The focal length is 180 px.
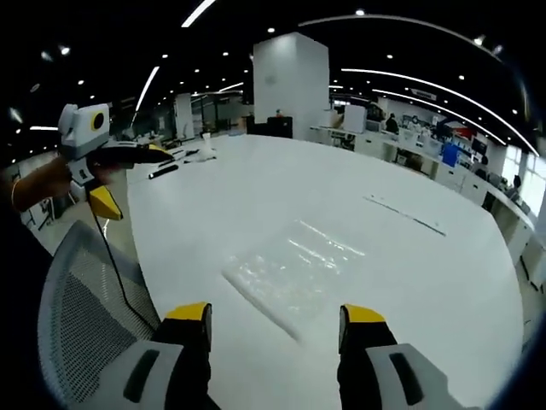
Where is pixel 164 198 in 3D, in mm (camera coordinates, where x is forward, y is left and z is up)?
(521, 368, 69)

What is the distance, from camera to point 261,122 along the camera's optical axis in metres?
2.821

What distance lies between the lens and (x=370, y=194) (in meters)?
0.521

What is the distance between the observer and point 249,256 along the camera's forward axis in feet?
1.035

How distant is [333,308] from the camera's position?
224mm

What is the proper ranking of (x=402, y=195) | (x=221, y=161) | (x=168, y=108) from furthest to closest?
(x=168, y=108) > (x=221, y=161) > (x=402, y=195)

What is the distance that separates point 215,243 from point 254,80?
3.274m

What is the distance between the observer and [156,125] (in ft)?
15.161

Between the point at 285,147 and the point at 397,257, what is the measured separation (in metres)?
0.953

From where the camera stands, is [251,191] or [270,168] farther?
[270,168]

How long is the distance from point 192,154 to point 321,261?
1.060 meters

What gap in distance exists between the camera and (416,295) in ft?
0.703

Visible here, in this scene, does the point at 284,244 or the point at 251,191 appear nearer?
the point at 284,244

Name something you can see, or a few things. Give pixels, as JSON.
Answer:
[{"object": "mesh chair", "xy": [85, 307]}]

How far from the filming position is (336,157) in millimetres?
883

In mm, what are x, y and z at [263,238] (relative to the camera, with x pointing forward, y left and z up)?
(355, 21, -39)

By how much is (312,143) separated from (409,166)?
408.2 centimetres

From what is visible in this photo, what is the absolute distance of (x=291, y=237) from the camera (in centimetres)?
35.6
